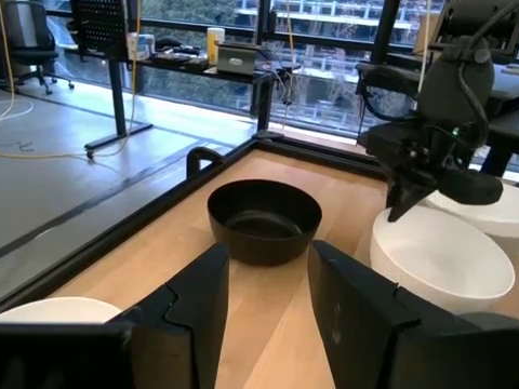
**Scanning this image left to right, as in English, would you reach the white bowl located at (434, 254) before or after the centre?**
after

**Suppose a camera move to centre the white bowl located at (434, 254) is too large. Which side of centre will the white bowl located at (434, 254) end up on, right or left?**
left

